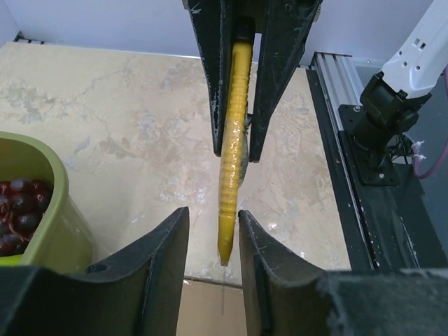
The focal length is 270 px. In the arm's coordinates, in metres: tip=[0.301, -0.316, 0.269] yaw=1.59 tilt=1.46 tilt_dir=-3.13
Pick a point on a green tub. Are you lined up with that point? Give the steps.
Green tub: at (59, 246)
Spot straight below the gripper: (213, 215)
Offset right in the image ~ -0.148 m
Offset up in the image ~ 0.026 m (as if seen from straight overhead; perspective puts the point's pixel below the landing spot)
Image right, in the arm's axes = (cos(yaw), sin(yaw)) = (cos(1.59), sin(1.59)) = (-0.019, 1.000)
Image up, in the arm's axes = (-sin(yaw), cos(yaw)) = (-1.000, -0.019)
Move = offset right * image right + offset up * image up = -0.148 * (-0.019, 1.000) + 0.026 * (-1.000, -0.019) = (-0.023, -0.148) m
Target = tip + move = (0.301, -0.316) + (-0.023, -0.148) = (0.278, -0.464) m
Length of the move = sqrt((-0.023)**2 + (-0.148)**2) = 0.150 m
Lined up (within 0.02 m)? 0.150 >= 0.02, so no
